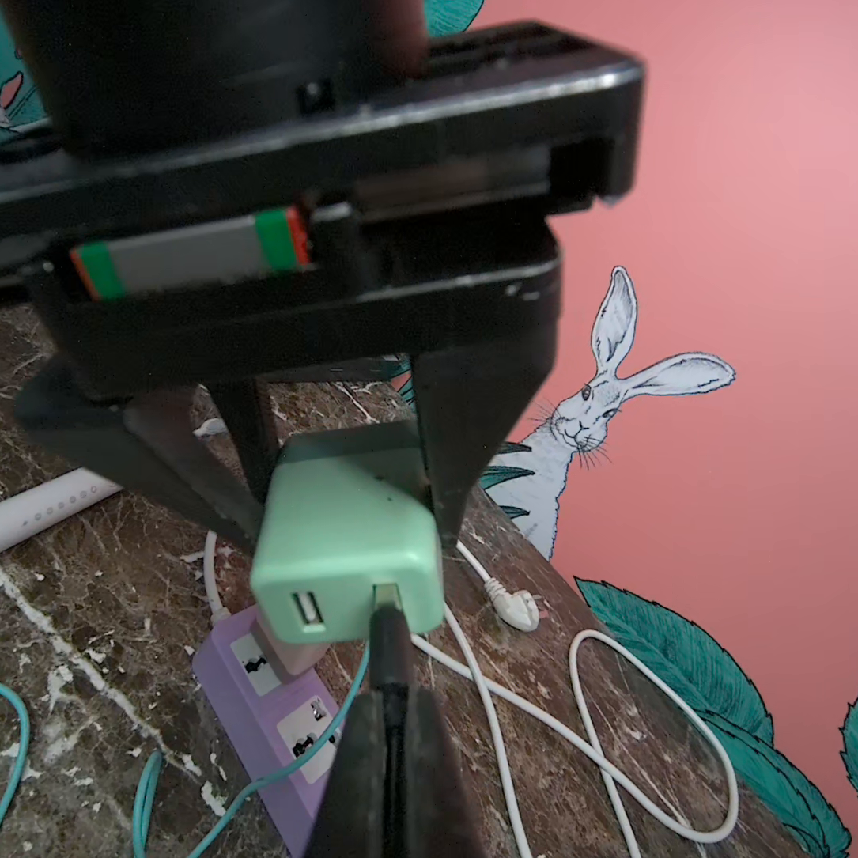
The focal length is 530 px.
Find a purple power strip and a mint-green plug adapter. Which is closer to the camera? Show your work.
Purple power strip: pixel (275, 716), depth ≈ 29.0 cm
Mint-green plug adapter: pixel (349, 538), depth ≈ 10.8 cm
Compare the depths: 10.8 < 29.0
Answer: mint-green plug adapter
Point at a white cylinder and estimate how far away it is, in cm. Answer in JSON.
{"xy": [32, 511], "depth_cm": 30.9}
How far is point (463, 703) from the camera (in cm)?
40.9
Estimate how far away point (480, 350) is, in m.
0.071
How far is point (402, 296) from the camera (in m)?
0.065
